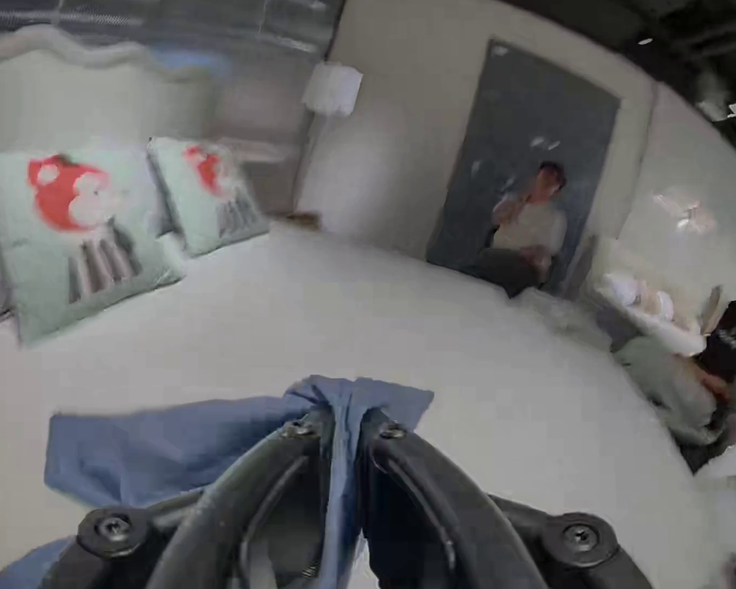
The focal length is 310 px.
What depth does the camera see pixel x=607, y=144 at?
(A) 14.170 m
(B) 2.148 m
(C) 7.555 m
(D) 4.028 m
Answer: B
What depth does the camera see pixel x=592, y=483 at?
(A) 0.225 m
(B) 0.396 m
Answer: B
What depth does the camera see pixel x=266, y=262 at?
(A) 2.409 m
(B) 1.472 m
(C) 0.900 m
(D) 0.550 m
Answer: C
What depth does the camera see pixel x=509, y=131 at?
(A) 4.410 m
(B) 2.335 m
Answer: B
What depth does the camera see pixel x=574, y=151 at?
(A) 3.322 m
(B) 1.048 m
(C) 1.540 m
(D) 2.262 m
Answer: D
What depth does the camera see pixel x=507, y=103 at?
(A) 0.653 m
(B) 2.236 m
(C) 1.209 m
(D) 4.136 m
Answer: B
